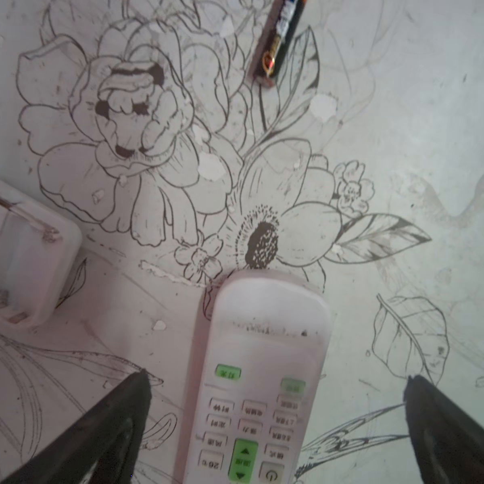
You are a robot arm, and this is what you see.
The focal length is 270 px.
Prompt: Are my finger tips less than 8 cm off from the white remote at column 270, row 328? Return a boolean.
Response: true

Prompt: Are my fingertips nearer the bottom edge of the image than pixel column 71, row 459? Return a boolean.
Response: false

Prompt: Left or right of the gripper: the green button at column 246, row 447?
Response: left

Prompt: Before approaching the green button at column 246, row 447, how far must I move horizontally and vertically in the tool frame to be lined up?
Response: left by 1.3 cm, down by 5.9 cm

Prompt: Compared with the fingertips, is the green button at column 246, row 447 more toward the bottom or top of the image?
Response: bottom

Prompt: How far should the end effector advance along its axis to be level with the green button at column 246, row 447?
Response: approx. 1.5 cm

